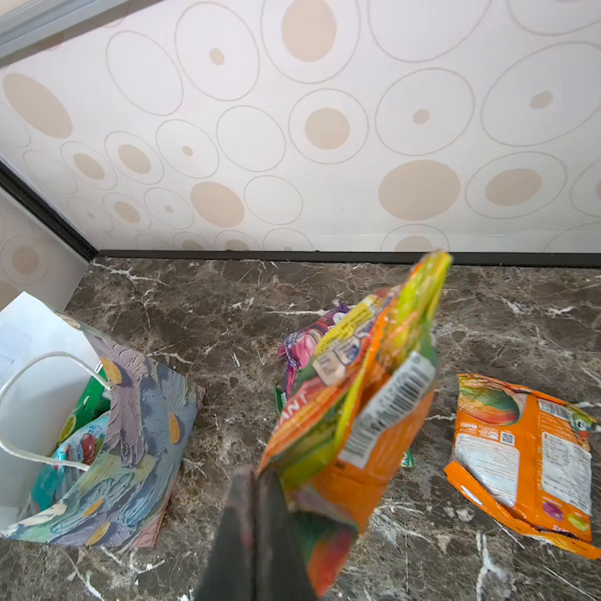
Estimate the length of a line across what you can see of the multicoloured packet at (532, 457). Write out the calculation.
Real size ≈ 14.6 cm
Edges: (508, 526), (554, 397)
Apparent size = √((554 - 508)² + (526 - 397)²) = 137 px
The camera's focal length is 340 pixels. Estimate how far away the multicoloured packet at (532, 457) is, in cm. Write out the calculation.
Distance = focal length × real size / apparent size = 340 × 14.6 / 137 = 36.2 cm
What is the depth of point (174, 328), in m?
0.639
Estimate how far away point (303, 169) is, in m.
0.502
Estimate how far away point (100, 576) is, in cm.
46.3
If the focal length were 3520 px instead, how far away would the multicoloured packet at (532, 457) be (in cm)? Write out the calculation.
Distance = focal length × real size / apparent size = 3520 × 14.6 / 137 = 375.1 cm
